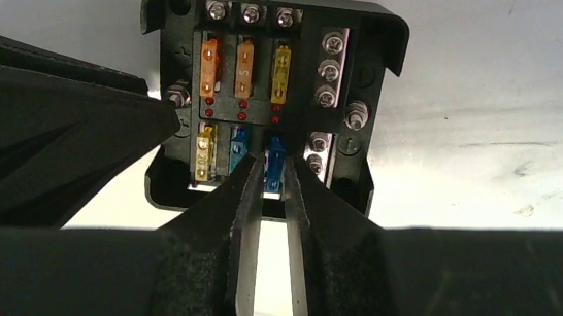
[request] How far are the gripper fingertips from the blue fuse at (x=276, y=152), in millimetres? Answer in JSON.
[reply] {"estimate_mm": 8}
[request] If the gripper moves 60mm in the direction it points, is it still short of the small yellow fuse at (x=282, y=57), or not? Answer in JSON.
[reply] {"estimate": false}
